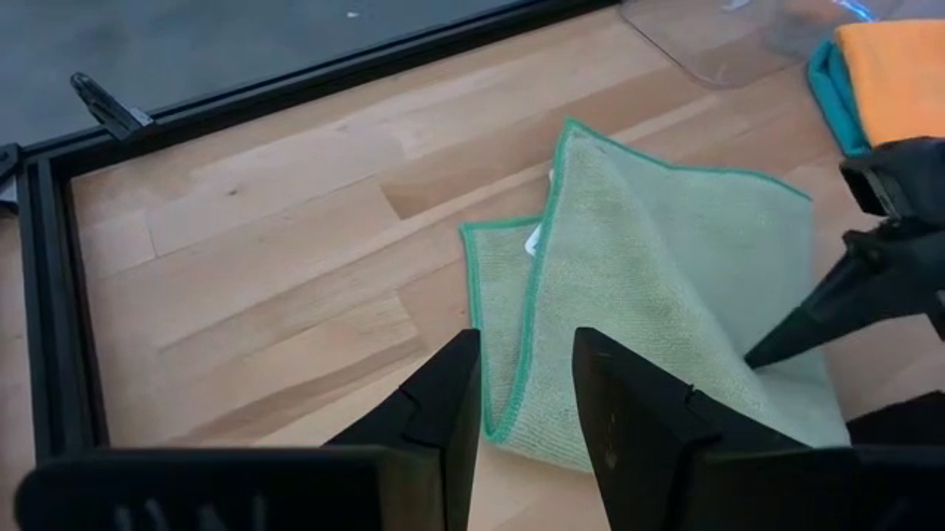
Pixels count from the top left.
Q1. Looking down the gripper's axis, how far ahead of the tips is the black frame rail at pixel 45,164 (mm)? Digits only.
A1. 224

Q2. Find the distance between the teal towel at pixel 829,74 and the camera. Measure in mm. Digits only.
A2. 399

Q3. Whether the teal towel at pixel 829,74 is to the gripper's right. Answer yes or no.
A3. yes

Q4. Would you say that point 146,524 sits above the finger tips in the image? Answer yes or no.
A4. no

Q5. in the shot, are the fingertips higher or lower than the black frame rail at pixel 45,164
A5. lower

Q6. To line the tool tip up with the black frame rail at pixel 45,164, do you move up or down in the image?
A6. up

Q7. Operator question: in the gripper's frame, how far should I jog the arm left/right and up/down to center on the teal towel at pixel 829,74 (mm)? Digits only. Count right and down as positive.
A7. 286, -75

